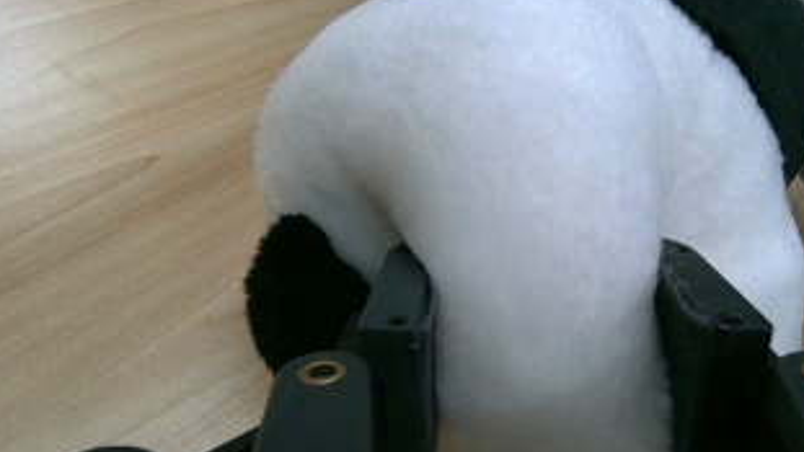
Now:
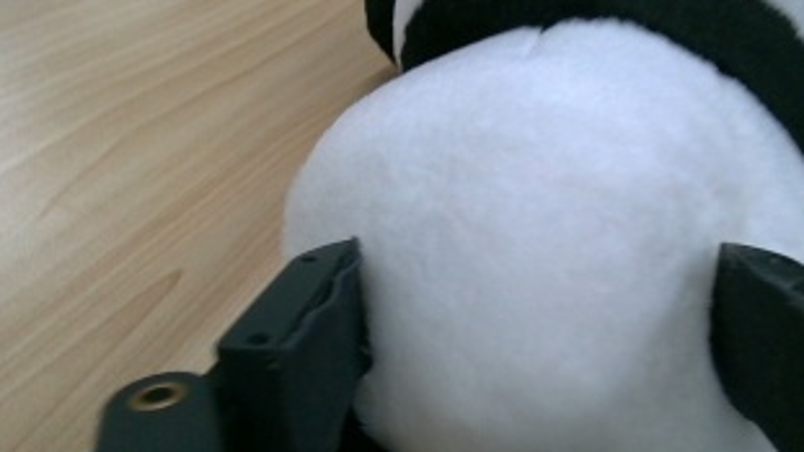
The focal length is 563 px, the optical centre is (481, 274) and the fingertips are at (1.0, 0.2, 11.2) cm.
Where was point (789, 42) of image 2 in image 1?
[800, 29]
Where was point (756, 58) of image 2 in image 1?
[759, 37]
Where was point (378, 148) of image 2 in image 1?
[352, 44]
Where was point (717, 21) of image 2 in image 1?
out of view
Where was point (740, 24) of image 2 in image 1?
out of view
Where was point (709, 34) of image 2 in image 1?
[716, 3]
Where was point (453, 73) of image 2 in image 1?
out of view
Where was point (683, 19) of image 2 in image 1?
out of view
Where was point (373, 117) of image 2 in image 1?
[356, 17]
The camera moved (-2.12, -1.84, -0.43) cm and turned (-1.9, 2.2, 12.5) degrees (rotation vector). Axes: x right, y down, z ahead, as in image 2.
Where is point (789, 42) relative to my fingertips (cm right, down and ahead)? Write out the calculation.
In image 1: (800, 29)
Lens distortion: small
Without the rotation = (800, 29) rotated by (1.9, -2.2, -12.5) degrees = (715, -50)
Disparity in y = -50 - 42 = -92 px
Pixels from centre = -50 - 274 = -324 px
Depth = (focal length × move down - pixels from centre × move ahead) / disparity = (563 × (-1.84) - (-324) × (-0.43)) / (-92) = (-1035.92 - 139.32) / (-92) = -1175.24 / (-92) = 12.8 cm
Right of the camera = (x - centre x) × depth / focal length = (789 - 481) × 12.8 / 563 = 7.0 cm
Down from the camera = (y - centre y) × depth / focal length = (42 - 274) × 12.8 / 563 = -5.3 cm
Offset = (right, down, depth) - fingertips = (7.0, -5.3, 12.8) - (1.0, 0.2, 11.2) = (6.0, -5.5, 1.6) cm
Between the fingers? no
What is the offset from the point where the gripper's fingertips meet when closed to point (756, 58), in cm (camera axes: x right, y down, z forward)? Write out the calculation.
In image 1: (759, 37)
Lens distortion: small
Without the rotation = (759, 37) rotated by (1.9, -2.2, -12.5) degrees = (678, -34)
Disparity in y = -34 - 58 = -92 px
Pixels from centre = -34 - 274 = -308 px
Depth = (focal length × move down - pixels from centre × move ahead) / disparity = (563 × (-1.84) - (-308) × (-0.43)) / (-92) = (-1035.92 - 132.44) / (-92) = -1168.36 / (-92) = 12.7 cm
Right of the camera = (x - centre x) × depth / focal length = (756 - 481) × 12.7 / 563 = 6.2 cm
Down from the camera = (y - centre y) × depth / focal length = (58 - 274) × 12.7 / 563 = -4.9 cm
Offset = (right, down, depth) - fingertips = (6.2, -4.9, 12.7) - (1.0, 0.2, 11.2) = (5.2, -5.1, 1.5) cm
Between the fingers? no
